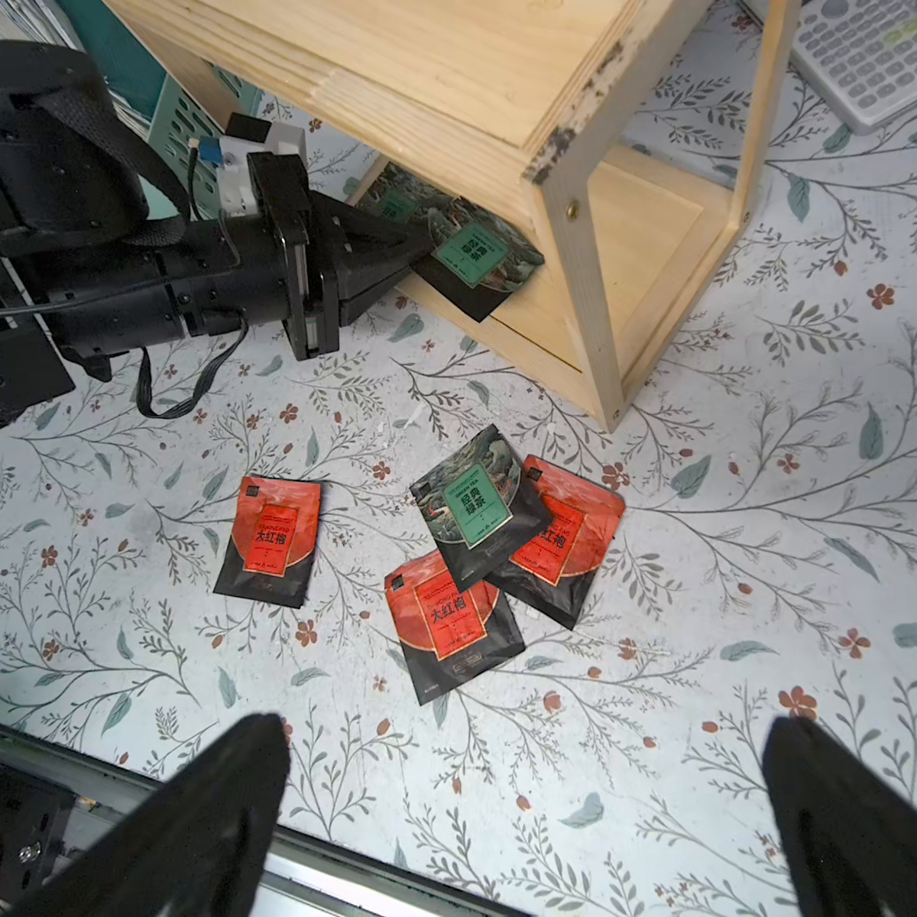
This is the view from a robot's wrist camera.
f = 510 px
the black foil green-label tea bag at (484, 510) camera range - 365 millimeters
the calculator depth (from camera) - 379 millimeters
